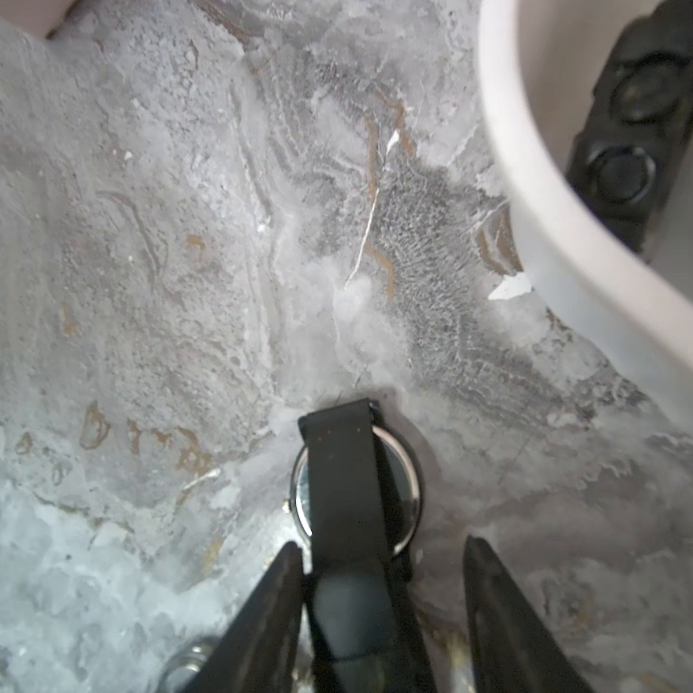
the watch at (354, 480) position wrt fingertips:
left by 9 mm / up by 13 mm / forward by 12 mm
